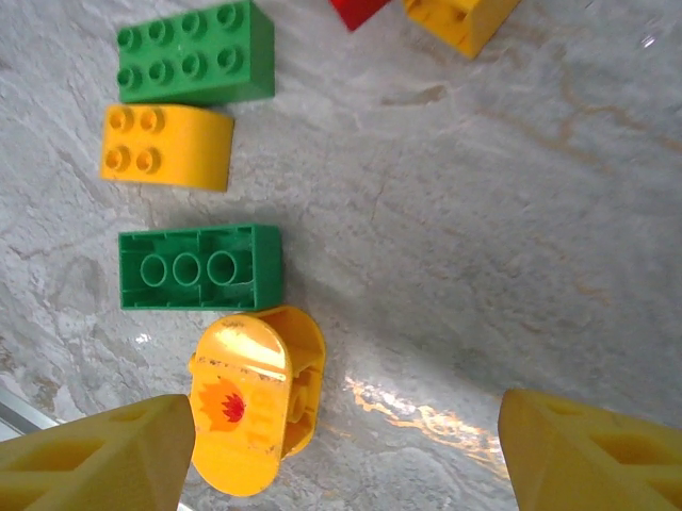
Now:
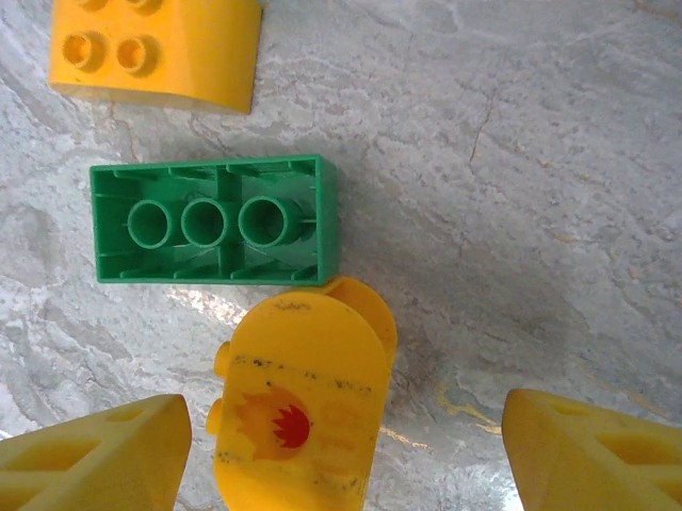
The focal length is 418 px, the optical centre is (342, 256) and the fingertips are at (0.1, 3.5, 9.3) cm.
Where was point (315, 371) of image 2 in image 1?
[247, 368]
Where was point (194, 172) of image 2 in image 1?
[182, 235]
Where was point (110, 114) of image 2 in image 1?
[138, 194]
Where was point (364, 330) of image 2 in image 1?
[276, 339]
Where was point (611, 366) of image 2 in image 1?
[479, 374]
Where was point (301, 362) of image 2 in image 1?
[238, 362]
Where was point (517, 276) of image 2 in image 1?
[407, 304]
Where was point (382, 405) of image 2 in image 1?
[288, 392]
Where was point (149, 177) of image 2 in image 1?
[157, 238]
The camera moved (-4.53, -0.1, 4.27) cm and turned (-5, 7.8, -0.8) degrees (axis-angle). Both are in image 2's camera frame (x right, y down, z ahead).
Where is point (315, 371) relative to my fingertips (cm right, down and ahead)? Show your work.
In image 1: (247, 368)
Lens distortion: small
Corrected for the turn = (247, 368) rotated by (5, -7.8, 0.8) degrees = (186, 332)
Disparity in x = 186 - 315 = -129 px
Pixels from centre = 186 - 342 = -156 px
Depth = (focal length × move right - pixels from centre × move ahead) / disparity = (418 × (-4.53) - (-156) × 4.27) / (-129) = (-1893.54 - (-666.12)) / (-129) = -1227.42 / (-129) = 9.5 cm
Right of the camera = (x - centre x) × depth / focal length = (315 - 342) × 9.5 / 418 = -0.6 cm
Down from the camera = (y - centre y) × depth / focal length = (371 - 256) × 9.5 / 418 = 2.6 cm
Offset = (right, down, depth) - fingertips = (-0.6, 2.6, 9.5) - (0.1, 3.5, 9.3) = (-0.7, -0.9, 0.2) cm
If I closed now, would that point be between the fingertips? maybe
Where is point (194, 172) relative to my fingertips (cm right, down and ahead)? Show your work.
In image 1: (182, 235)
Lens distortion: small
Corrected for the turn = (182, 235) rotated by (5, -7.8, 0.8) degrees = (111, 193)
Disparity in x = 111 - 194 = -83 px
Pixels from centre = 111 - 342 = -231 px
Depth = (focal length × move right - pixels from centre × move ahead) / disparity = (418 × (-4.53) - (-231) × 4.27) / (-83) = (-1893.54 - (-986.37)) / (-83) = -907.17 / (-83) = 10.9 cm
Right of the camera = (x - centre x) × depth / focal length = (194 - 342) × 10.9 / 418 = -3.9 cm
Down from the camera = (y - centre y) × depth / focal length = (172 - 256) × 10.9 / 418 = -2.2 cm
Offset = (right, down, depth) - fingertips = (-3.9, -2.2, 10.9) - (0.1, 3.5, 9.3) = (-4.0, -5.7, 1.6) cm
If I closed now, would that point be between the fingertips? no
